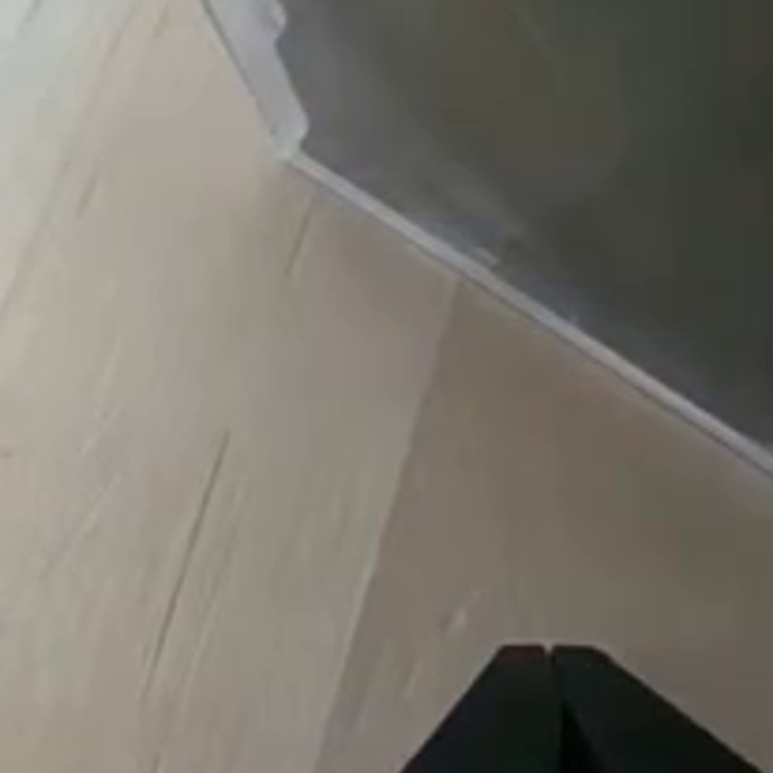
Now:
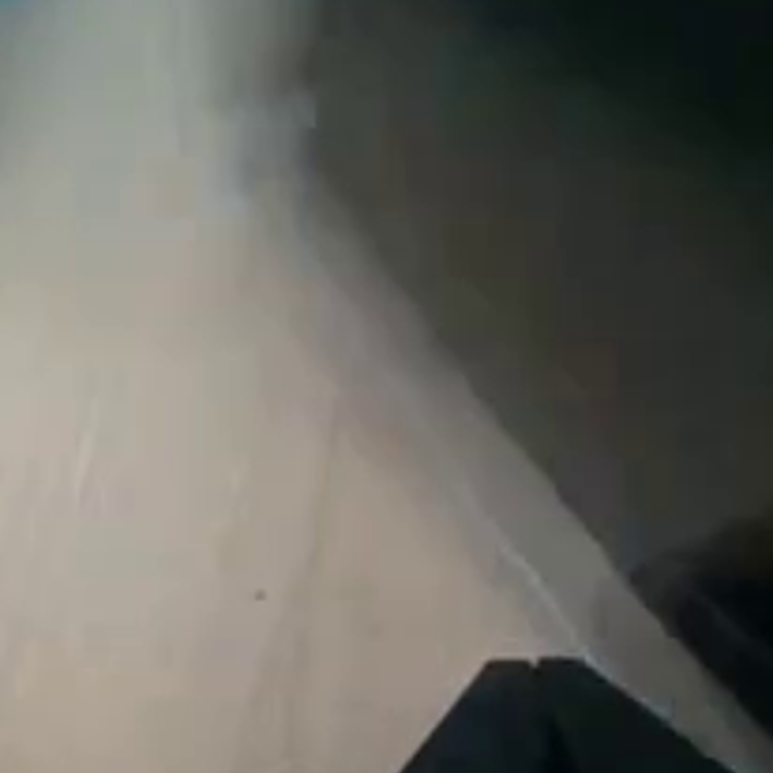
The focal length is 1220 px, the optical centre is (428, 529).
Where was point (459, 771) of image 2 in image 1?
on the gripper
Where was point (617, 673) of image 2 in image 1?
on the gripper
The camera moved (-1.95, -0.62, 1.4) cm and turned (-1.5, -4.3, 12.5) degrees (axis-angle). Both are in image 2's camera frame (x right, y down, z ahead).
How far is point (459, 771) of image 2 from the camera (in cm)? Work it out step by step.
In image 1: it moves with the camera, so can't triangulate
Depth ≈ 8.0 cm
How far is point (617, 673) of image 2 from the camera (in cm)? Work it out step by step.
In image 1: it moves with the camera, so can't triangulate
Depth ≈ 9.9 cm
